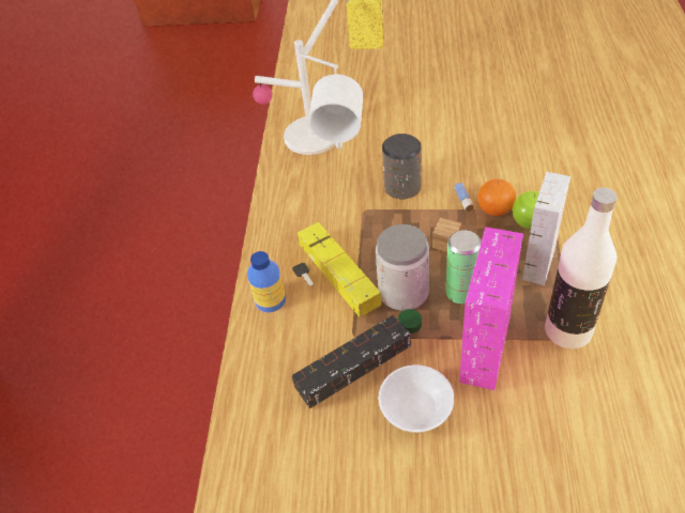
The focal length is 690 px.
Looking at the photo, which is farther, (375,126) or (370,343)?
(375,126)

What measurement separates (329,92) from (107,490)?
140.0 cm

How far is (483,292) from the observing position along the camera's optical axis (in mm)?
924

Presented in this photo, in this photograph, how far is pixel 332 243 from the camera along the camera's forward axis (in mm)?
1240

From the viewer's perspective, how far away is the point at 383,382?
3.437 ft

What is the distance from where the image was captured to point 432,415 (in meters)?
1.037

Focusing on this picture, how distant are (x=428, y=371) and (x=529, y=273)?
0.264 m

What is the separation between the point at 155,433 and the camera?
6.885 ft

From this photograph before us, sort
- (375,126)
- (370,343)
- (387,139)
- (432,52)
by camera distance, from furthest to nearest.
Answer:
(432,52) → (375,126) → (387,139) → (370,343)

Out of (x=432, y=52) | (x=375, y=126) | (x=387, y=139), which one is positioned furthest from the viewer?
(x=432, y=52)

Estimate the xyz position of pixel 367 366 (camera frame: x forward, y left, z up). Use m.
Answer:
(1.083, -0.039, -0.171)

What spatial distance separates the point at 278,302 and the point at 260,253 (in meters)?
0.101

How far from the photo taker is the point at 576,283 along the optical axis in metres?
0.980

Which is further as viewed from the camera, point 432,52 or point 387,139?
point 432,52

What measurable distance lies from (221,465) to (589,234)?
619mm

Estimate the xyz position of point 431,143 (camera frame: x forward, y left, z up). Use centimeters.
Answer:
(145.8, -18.9, 23.8)

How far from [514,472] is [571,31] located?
1173 millimetres

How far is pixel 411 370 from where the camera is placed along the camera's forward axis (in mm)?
1064

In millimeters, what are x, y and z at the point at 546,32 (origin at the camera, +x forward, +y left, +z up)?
(1701, -505, 556)

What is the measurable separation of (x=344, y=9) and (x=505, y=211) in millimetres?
874

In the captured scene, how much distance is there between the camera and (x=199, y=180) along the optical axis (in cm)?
284.5

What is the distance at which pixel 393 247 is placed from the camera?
3.590 feet

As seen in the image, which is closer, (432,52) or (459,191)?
(459,191)
